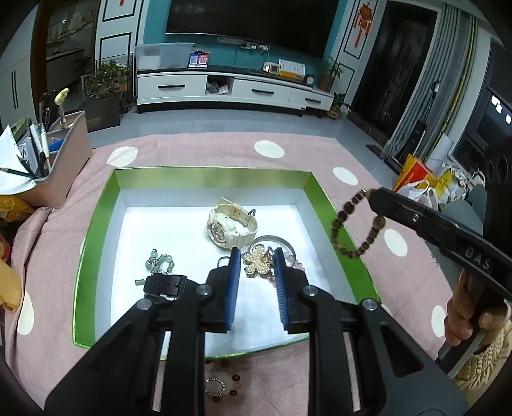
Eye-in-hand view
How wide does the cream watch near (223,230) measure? That'd be about 2.3 in.
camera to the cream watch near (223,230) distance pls The camera is 8.6 in from the cream watch near (223,230).
